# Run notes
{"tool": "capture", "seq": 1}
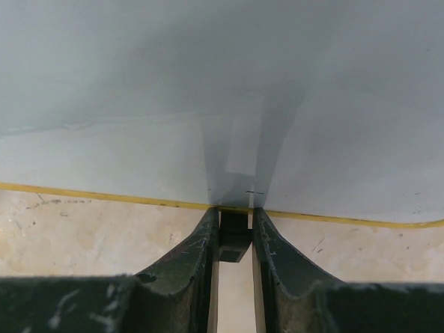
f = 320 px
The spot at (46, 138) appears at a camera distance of 109 millimeters.
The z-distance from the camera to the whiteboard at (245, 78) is 72 millimeters.
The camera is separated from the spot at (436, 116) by 80 millimeters.
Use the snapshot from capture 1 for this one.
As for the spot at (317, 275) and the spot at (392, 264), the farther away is the spot at (392, 264).
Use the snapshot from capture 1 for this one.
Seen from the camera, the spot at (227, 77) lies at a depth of 72 millimeters.
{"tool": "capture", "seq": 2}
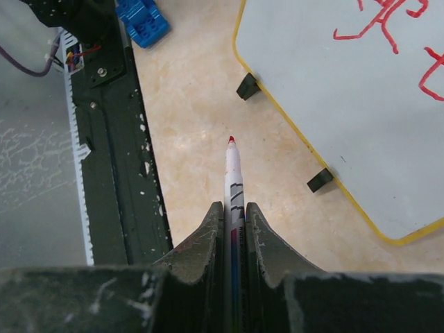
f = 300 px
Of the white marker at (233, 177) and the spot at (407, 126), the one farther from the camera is the spot at (407, 126).
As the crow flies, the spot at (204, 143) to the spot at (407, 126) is 242 millimeters.
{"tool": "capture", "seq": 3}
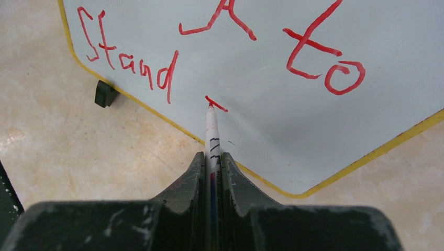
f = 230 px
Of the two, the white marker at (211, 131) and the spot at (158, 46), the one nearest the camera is the white marker at (211, 131).
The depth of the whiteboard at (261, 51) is 152 millimeters.
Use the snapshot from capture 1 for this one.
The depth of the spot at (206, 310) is 75 millimeters.
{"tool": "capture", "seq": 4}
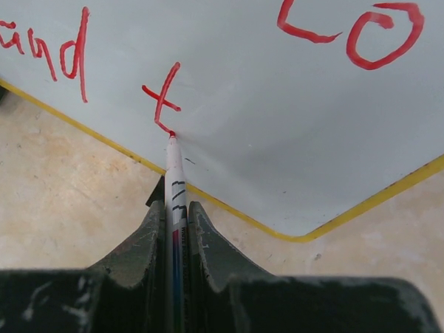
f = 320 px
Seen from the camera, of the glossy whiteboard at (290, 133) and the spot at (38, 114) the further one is the spot at (38, 114).
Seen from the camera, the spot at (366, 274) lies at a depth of 259 millimeters.
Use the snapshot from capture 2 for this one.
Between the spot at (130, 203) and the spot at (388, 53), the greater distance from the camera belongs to the spot at (130, 203).
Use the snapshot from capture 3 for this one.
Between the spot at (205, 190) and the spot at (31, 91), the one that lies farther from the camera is the spot at (31, 91).
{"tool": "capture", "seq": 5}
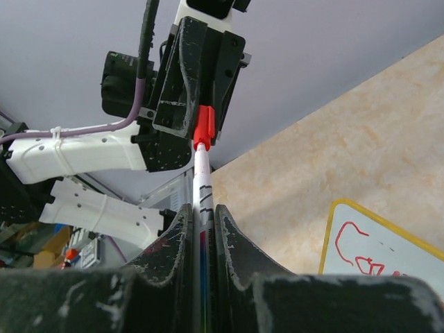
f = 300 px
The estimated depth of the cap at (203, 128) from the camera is 197 millimeters.
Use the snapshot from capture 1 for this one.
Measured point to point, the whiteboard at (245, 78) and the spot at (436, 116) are 51 millimeters apart.
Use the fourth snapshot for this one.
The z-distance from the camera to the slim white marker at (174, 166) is 157 millimeters.
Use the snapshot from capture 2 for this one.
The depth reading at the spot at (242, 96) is 373 millimeters.
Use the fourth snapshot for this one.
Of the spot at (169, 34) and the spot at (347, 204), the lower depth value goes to the spot at (169, 34).
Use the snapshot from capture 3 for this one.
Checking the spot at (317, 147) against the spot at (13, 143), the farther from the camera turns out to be the spot at (13, 143).
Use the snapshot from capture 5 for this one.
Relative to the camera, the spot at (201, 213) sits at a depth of 121 millimeters.
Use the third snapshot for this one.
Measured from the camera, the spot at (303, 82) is 153 millimeters away.
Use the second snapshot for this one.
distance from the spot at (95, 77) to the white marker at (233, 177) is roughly 422 millimeters
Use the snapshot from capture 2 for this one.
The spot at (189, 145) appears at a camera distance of 410 millimeters.
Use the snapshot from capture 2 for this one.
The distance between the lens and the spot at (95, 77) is 492 millimeters.
